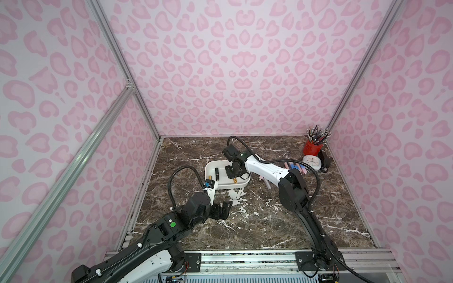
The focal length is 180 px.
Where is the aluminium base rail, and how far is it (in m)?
(356, 262), 0.757 m
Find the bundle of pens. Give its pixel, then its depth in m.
(316, 135), 1.049 m
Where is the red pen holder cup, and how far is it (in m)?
(309, 148), 1.061 m
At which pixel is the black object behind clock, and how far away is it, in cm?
(325, 160), 104.2 cm
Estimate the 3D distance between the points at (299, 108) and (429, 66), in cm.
56.5
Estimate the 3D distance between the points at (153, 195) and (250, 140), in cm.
68.8
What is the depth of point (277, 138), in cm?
121.9
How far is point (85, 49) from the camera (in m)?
0.688
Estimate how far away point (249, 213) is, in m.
0.894
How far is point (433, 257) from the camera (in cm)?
61.8
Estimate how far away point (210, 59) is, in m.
0.895
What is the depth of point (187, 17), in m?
0.762
